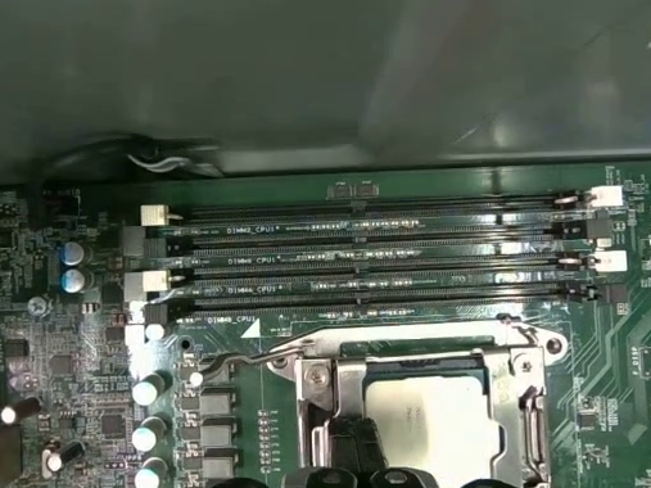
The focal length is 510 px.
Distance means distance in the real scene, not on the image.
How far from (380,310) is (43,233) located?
4.68 inches

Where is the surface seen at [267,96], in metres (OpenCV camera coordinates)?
(-0.012, -0.030, 0.104)

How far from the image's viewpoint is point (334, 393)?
0.168m

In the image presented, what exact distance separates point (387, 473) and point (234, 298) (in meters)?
0.080

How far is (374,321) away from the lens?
0.567 ft

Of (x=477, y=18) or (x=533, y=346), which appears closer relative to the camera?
(x=477, y=18)

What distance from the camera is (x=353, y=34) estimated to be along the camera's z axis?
0.075 metres

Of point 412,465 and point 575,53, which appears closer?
point 575,53

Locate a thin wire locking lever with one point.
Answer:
[245,358]

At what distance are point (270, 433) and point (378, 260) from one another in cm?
6.9

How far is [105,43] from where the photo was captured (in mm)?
75

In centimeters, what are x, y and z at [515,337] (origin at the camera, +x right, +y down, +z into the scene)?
(6.4, 3.2, 17.3)

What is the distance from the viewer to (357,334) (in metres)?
0.172

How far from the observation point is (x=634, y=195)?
0.177m

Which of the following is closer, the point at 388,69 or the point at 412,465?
the point at 388,69

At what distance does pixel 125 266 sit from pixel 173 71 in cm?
10.1

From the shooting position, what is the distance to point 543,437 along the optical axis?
0.558 ft

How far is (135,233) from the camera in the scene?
6.49 inches
